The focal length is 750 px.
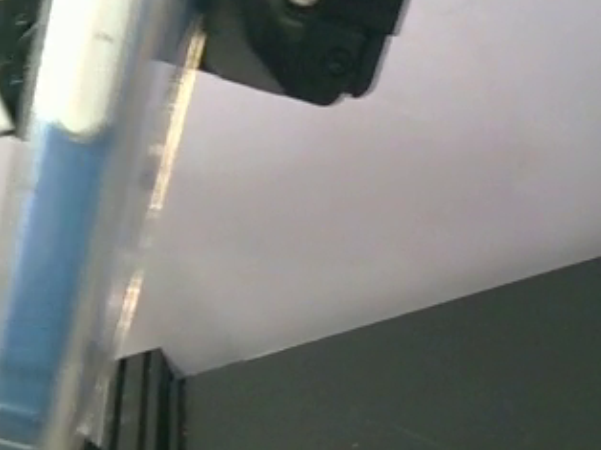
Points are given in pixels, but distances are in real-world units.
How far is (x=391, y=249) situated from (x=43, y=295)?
2.460 feet

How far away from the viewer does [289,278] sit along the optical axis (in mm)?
816

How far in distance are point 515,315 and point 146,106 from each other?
2.336 feet

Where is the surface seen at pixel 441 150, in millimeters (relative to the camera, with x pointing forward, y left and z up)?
(775, -143, 75)

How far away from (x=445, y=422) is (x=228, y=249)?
0.291 metres

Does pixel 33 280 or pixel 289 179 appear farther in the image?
pixel 289 179

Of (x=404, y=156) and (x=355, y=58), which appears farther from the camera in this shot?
(x=404, y=156)

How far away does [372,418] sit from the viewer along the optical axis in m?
0.669

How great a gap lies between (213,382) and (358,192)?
24.9 centimetres

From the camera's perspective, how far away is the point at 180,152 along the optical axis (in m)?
0.743

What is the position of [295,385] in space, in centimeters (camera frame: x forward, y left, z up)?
(73.8, 0.5, -16.0)

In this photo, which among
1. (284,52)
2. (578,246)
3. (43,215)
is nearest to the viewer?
(43,215)

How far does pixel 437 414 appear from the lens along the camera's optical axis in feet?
2.144

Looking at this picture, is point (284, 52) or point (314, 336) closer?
point (284, 52)

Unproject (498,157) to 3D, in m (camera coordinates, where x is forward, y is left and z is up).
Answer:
(0.785, -0.204, 0.068)

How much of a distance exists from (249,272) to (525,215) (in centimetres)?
30.4

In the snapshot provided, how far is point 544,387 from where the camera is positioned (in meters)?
0.646

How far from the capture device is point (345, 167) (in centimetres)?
76.9

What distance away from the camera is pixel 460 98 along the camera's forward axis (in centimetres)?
75.3

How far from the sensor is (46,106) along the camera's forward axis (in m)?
0.073

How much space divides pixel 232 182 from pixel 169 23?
0.685 metres

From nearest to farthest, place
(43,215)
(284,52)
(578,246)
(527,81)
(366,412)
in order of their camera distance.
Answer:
(43,215) < (284,52) < (366,412) < (527,81) < (578,246)

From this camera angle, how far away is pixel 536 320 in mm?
727
